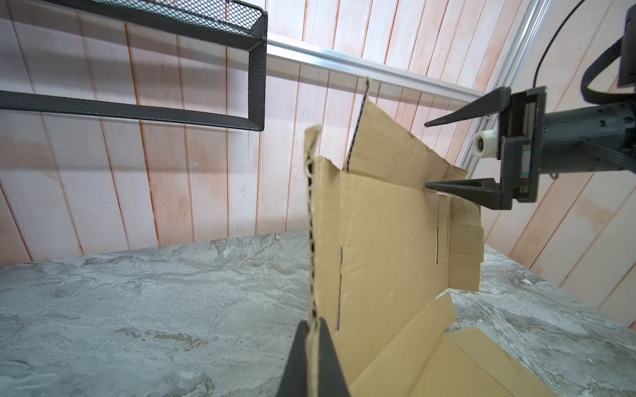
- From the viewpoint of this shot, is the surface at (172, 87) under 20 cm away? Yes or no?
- No
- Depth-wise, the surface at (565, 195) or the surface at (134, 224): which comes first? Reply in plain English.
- Between the surface at (565, 195) and the surface at (134, 224), the one that comes first in depth is the surface at (134, 224).
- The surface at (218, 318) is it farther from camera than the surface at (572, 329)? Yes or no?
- No
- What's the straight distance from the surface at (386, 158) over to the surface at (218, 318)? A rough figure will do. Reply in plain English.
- The surface at (386, 158) and the surface at (218, 318) sit about 33 cm from each other.
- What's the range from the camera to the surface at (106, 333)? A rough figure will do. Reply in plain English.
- The surface at (106, 333) has a depth from the camera of 30 cm.
